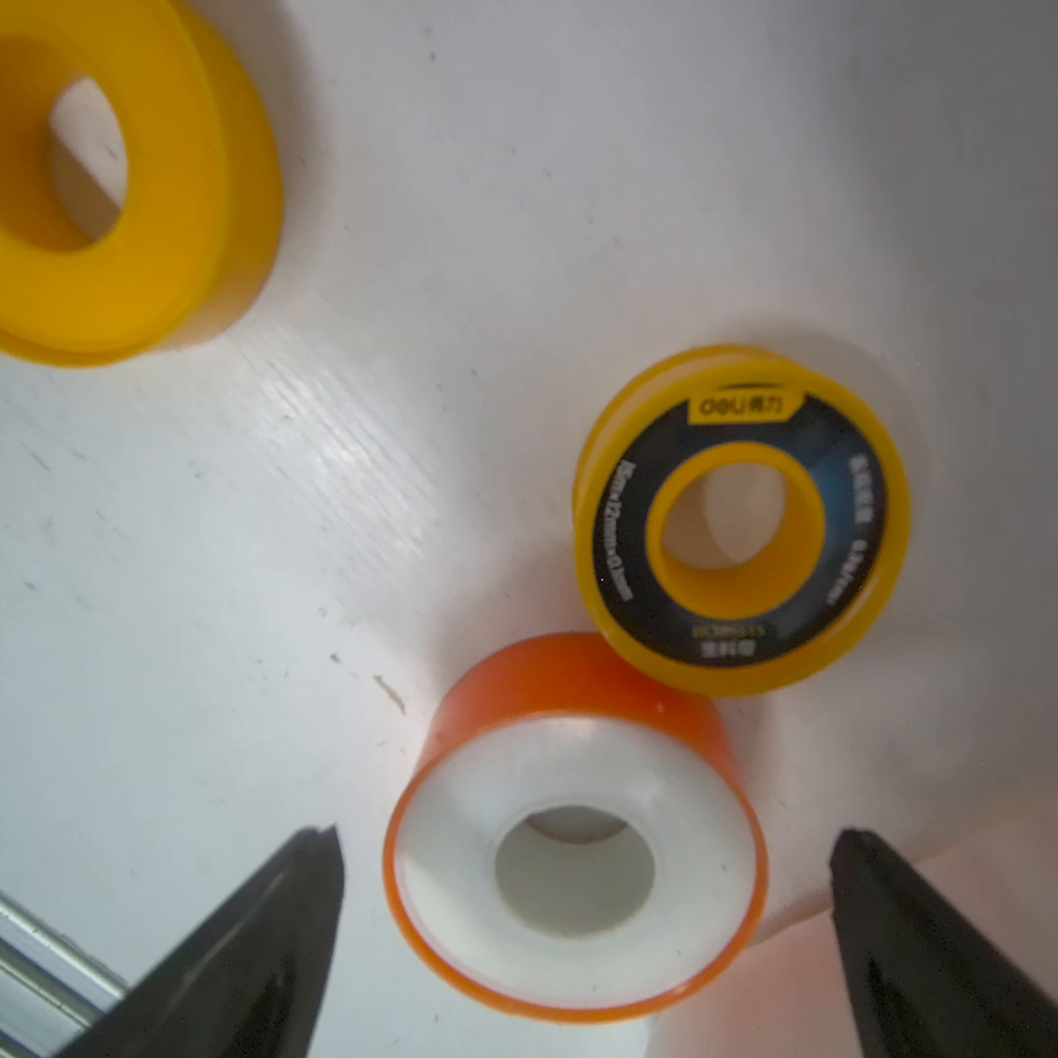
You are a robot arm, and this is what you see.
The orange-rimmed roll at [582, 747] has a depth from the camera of 0.10 m.
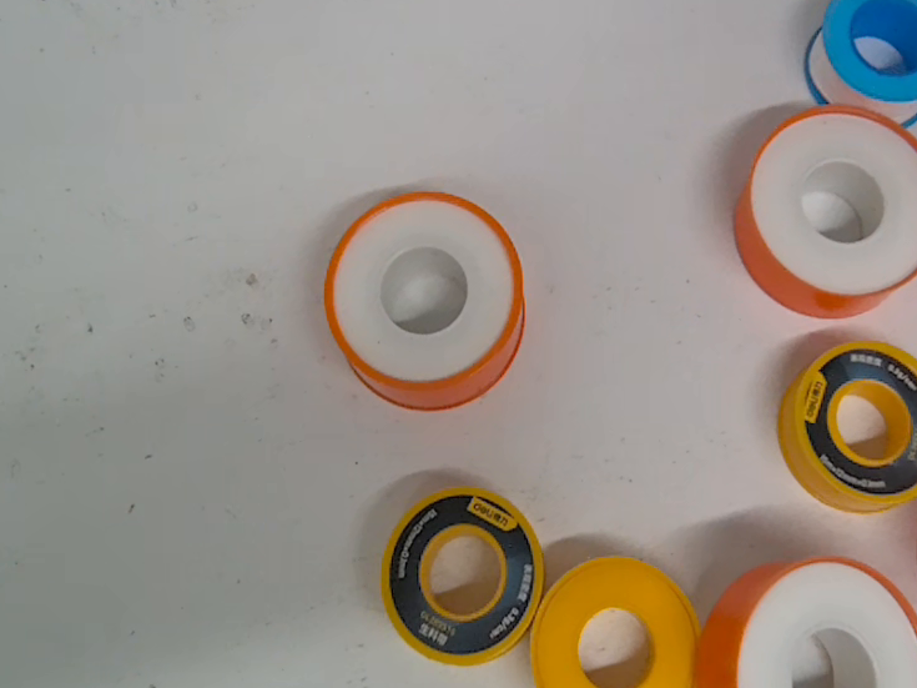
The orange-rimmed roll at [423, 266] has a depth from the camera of 0.31 m.
